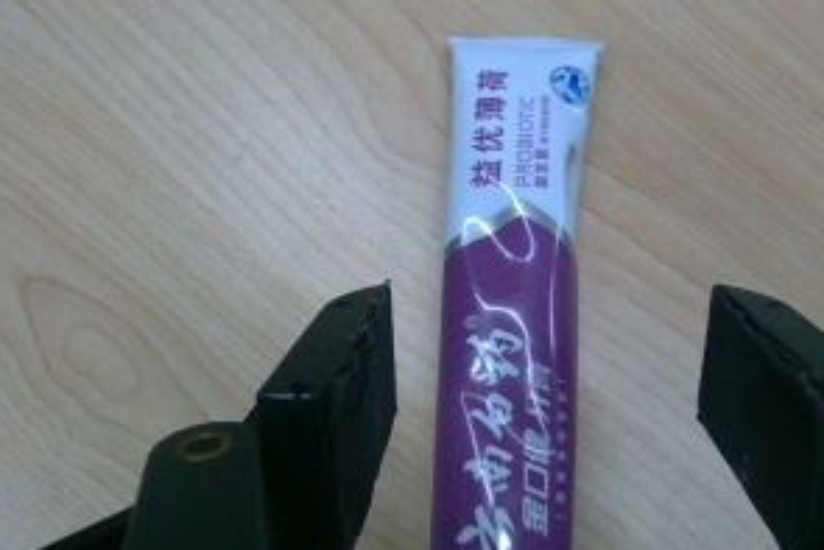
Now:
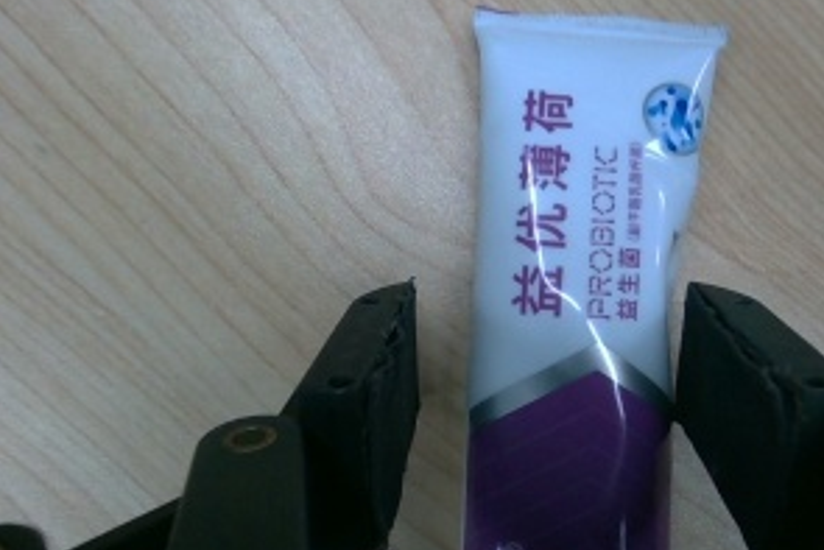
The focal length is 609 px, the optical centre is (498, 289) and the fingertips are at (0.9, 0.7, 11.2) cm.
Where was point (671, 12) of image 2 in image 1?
[571, 36]
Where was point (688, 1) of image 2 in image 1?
[584, 32]
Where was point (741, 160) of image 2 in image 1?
[621, 121]
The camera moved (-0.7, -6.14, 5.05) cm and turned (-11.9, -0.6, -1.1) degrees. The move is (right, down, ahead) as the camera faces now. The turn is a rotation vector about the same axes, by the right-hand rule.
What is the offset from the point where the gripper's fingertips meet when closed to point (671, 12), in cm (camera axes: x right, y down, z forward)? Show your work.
Match in image 1: (571, 36)
Lens distortion: small
Corrected for the turn = (571, 36) rotated by (11.9, 0.6, 1.1) degrees = (593, -128)
Disparity in y = -128 - 12 = -140 px
Pixels from centre = -128 - 289 = -417 px
Depth = (focal length × move down - pixels from centre × move ahead) / disparity = (609 × (-6.14) - (-417) × 5.05) / (-140) = (-3739.26 - (-2105.85)) / (-140) = -1633.41 / (-140) = 11.7 cm
Right of the camera = (x - centre x) × depth / focal length = (671 - 498) × 11.7 / 609 = 3.3 cm
Down from the camera = (y - centre y) × depth / focal length = (12 - 289) × 11.7 / 609 = -5.3 cm
Offset = (right, down, depth) - fingertips = (3.3, -5.3, 11.7) - (0.9, 0.7, 11.2) = (2.4, -6.0, 0.5) cm
Is that point where the fingertips would close? no
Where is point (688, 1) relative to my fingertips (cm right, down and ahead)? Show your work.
Match in image 1: (584, 32)
Lens distortion: small
Corrected for the turn = (584, 32) rotated by (11.9, 0.6, 1.1) degrees = (608, -132)
Disparity in y = -132 - 1 = -133 px
Pixels from centre = -132 - 289 = -421 px
Depth = (focal length × move down - pixels from centre × move ahead) / disparity = (609 × (-6.14) - (-421) × 5.05) / (-133) = (-3739.26 - (-2126.05)) / (-133) = -1613.21 / (-133) = 12.1 cm
Right of the camera = (x - centre x) × depth / focal length = (688 - 498) × 12.1 / 609 = 3.8 cm
Down from the camera = (y - centre y) × depth / focal length = (1 - 289) × 12.1 / 609 = -5.7 cm
Offset = (right, down, depth) - fingertips = (3.8, -5.7, 12.1) - (0.9, 0.7, 11.2) = (2.9, -6.4, 0.9) cm
Is that point where the fingertips would close? no
